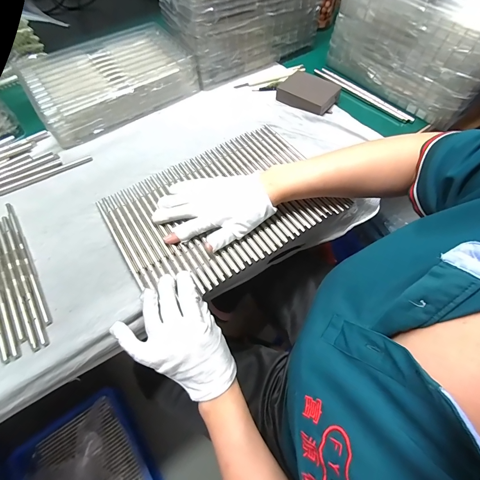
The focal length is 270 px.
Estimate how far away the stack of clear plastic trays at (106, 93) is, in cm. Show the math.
Edge pixels: (33, 108), (191, 55)
Actual span ≈ 31.4 cm
Span in the image = sqrt((191 - 33)^2 + (108 - 55)^2) = 167 px
Depth = focal length * actual span / span in the image = 270 * 31.4 / 167 = 50.8 cm
